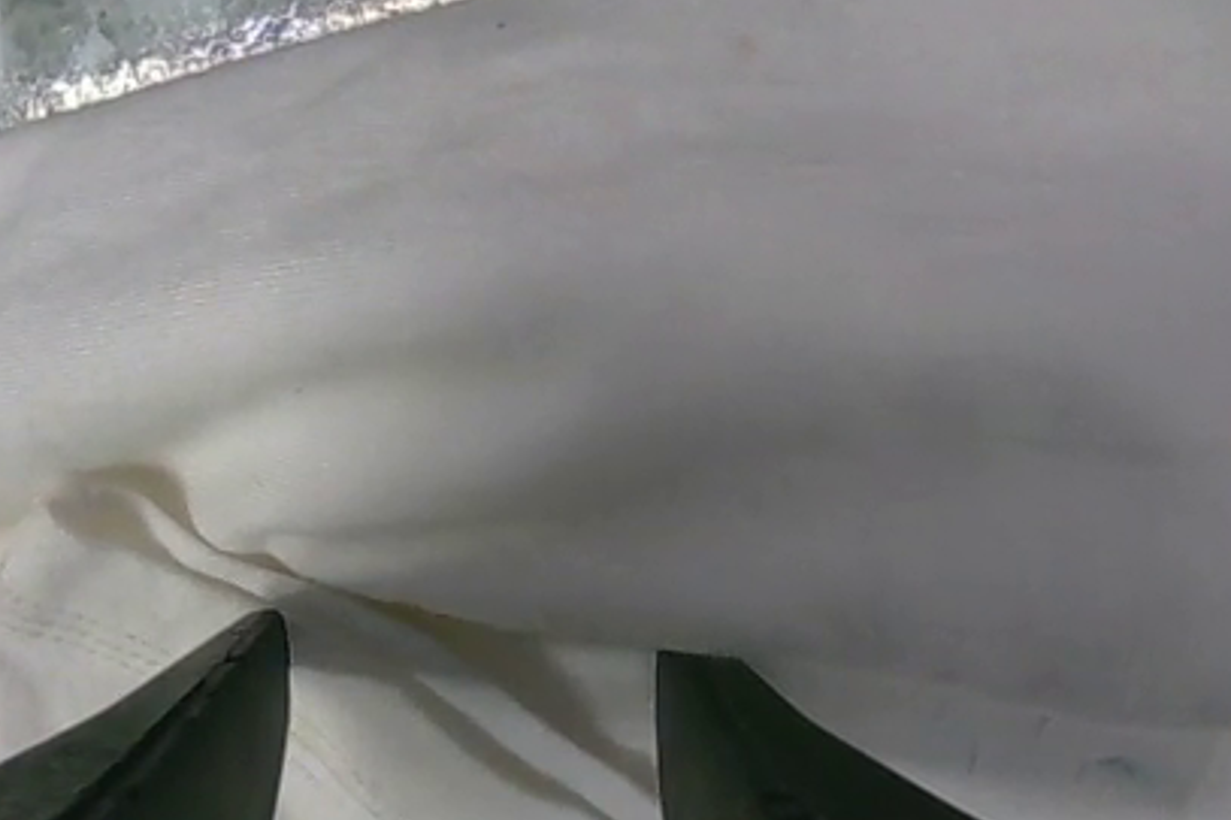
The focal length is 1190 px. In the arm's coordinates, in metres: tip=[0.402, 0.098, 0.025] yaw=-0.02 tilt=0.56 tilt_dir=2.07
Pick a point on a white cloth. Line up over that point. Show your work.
White cloth: at (896, 288)
Going straight down, the gripper lands at: (483, 618)
Gap right in the image: about 0.046 m
Gap up in the image: about 0.047 m
Image right, in the arm's axes = (cos(yaw), sin(yaw)) = (cos(-0.02), sin(-0.02)) = (1.000, -0.020)
Image up, in the arm's axes = (-sin(yaw), cos(yaw)) = (0.020, 1.000)
Move = gap right * image right + gap up * image up = 0.046 * (1.000, -0.020) + 0.047 * (0.020, 1.000) = (0.047, 0.046) m
New position = tip + move = (0.402, 0.098) + (0.047, 0.046) = (0.449, 0.144) m
Length of the move = sqrt(0.047^2 + 0.046^2) = 0.066 m
Lined up already (within 0.02 m)? 0.066 >= 0.02, so no
